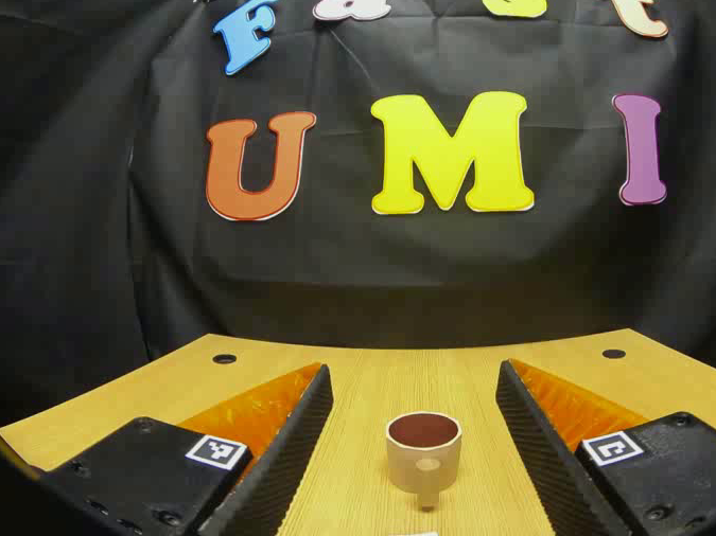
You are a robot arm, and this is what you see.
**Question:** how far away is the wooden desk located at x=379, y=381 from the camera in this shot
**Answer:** ~56.9 cm

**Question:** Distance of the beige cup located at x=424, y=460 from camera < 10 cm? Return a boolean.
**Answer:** false

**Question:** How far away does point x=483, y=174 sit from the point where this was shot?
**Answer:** ~64.2 cm

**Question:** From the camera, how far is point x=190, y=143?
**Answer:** ~78.3 cm

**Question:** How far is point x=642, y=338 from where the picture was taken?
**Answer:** ~53.5 cm

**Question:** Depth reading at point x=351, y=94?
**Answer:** ~69.8 cm

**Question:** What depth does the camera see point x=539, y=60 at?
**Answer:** ~57.7 cm

